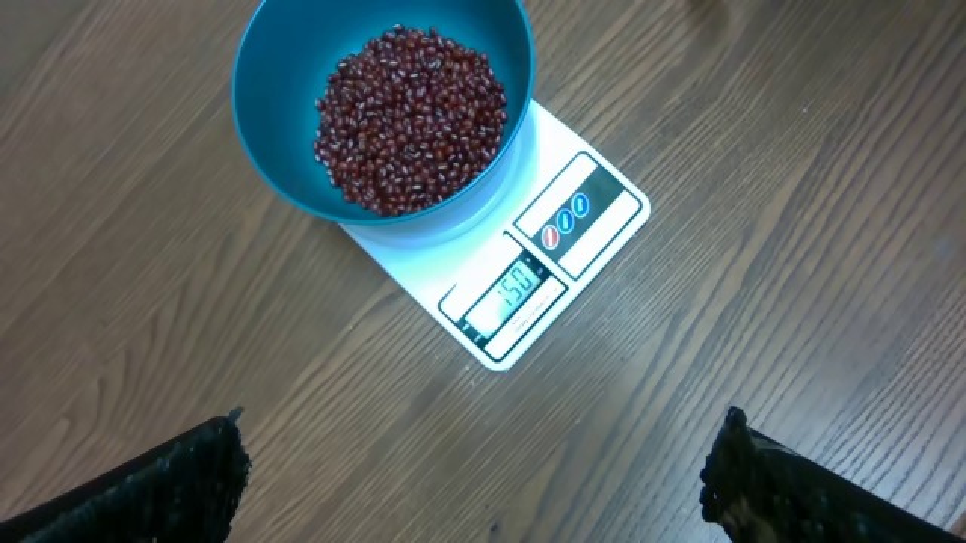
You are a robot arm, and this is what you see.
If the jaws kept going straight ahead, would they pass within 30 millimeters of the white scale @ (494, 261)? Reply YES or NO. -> NO.
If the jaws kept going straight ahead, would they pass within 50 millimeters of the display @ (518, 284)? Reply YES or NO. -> NO.
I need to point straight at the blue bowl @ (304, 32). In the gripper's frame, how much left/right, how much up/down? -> 112 millimeters left, 73 millimeters up.
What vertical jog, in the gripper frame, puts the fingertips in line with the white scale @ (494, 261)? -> 63 millimeters down.
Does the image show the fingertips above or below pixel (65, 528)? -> Above.
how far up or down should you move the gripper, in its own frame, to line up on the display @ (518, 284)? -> 75 millimeters down.
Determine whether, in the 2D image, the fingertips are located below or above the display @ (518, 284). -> Below.
